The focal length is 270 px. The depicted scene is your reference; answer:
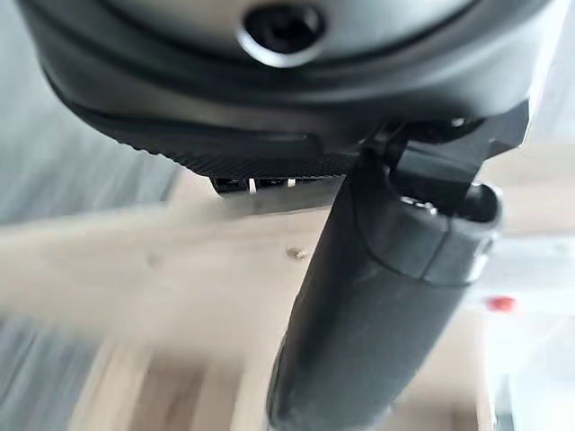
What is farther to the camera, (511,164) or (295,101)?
(511,164)

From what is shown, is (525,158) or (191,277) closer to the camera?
(525,158)

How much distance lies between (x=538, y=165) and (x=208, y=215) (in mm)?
146

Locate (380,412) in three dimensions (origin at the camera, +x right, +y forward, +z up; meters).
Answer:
(0.025, 0.084, -0.057)

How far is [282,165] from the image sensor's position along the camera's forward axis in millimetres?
74

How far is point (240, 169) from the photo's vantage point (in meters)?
0.08

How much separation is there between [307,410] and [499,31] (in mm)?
100

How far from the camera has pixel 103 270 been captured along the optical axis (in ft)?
0.62

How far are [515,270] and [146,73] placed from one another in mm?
191

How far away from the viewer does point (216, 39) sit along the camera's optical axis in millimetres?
44

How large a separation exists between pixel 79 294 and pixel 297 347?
0.788 ft

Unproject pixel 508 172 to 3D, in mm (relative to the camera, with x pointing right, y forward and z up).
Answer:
(92, 120, 24)

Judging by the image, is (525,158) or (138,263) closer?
(525,158)

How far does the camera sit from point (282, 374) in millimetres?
86

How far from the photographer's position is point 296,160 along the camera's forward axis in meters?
0.06

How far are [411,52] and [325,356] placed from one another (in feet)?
0.23

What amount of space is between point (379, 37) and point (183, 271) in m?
0.16

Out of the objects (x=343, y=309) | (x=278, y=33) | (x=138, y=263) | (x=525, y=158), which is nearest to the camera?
(x=278, y=33)

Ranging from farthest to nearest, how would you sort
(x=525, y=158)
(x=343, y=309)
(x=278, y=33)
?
(x=525, y=158) → (x=343, y=309) → (x=278, y=33)

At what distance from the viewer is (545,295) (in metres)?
0.17

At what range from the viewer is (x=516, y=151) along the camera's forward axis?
0.12 meters

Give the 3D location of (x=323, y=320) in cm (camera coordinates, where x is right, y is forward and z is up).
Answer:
(0.6, 7.0, -2.4)

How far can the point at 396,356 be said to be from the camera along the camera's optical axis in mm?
69
